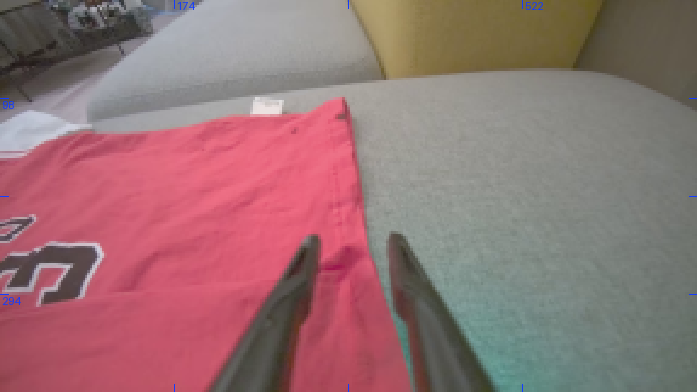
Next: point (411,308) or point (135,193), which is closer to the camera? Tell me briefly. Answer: Should be point (411,308).
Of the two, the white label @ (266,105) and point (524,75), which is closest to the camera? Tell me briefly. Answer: The white label @ (266,105) sits closer.
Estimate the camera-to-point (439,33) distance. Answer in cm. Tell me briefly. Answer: Close to 37.1 cm.
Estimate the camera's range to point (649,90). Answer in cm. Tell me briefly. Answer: Roughly 26.3 cm.
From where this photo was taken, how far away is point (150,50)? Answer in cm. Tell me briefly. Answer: I'd say 54.5 cm.
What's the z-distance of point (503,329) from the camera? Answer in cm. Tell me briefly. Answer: Roughly 11.2 cm.
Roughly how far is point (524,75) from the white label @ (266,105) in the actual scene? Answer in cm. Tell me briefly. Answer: I'd say 28.0 cm.
